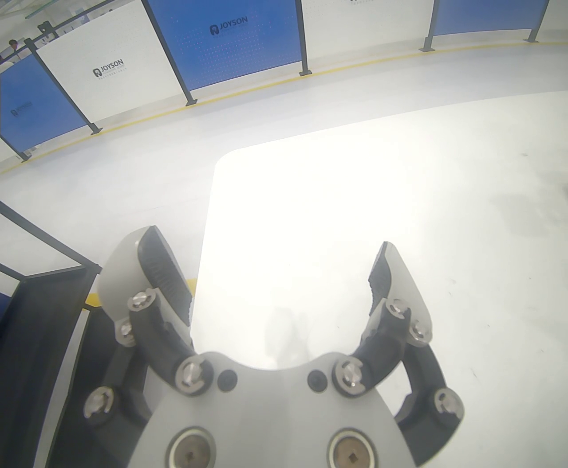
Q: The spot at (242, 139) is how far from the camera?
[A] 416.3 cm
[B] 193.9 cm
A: [B] 193.9 cm
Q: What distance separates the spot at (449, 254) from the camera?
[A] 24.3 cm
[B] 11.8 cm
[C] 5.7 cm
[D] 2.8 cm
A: [A] 24.3 cm
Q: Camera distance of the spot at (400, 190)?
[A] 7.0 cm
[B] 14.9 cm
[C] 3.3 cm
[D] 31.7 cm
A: [D] 31.7 cm
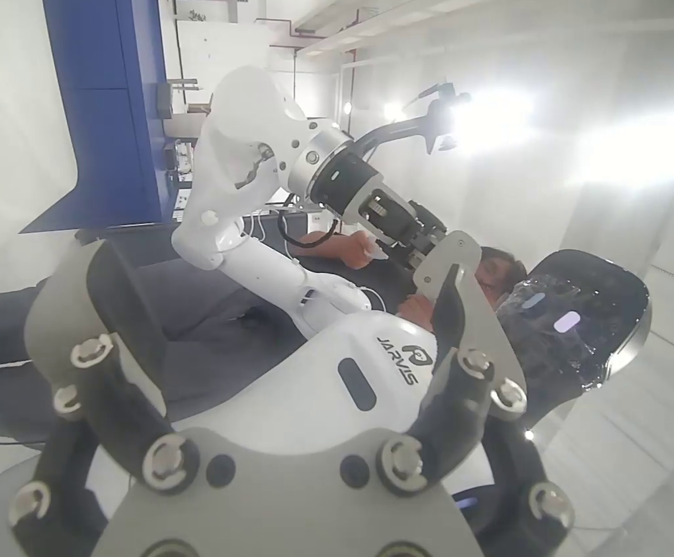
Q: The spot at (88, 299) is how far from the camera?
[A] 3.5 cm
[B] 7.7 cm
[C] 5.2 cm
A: [B] 7.7 cm
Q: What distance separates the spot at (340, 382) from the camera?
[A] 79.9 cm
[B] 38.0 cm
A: [B] 38.0 cm
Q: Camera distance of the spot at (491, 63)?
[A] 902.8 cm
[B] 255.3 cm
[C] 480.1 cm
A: [C] 480.1 cm
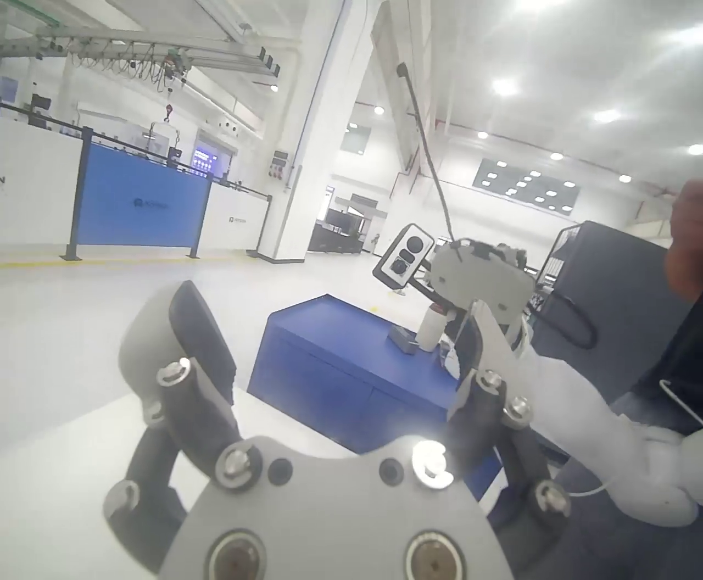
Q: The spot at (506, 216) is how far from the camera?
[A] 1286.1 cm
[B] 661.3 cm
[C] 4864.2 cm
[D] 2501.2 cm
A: [B] 661.3 cm
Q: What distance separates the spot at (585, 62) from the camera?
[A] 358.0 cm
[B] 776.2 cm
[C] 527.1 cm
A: [A] 358.0 cm
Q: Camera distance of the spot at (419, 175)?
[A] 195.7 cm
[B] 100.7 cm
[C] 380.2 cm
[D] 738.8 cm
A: [D] 738.8 cm
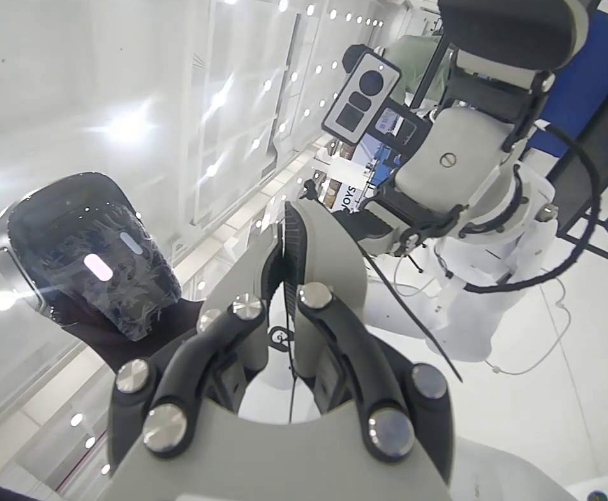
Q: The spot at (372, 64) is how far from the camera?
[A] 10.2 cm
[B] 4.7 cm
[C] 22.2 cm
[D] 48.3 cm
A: [C] 22.2 cm
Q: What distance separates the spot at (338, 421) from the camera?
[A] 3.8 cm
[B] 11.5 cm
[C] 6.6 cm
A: [C] 6.6 cm
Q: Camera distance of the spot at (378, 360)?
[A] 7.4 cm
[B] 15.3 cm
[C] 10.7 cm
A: [A] 7.4 cm
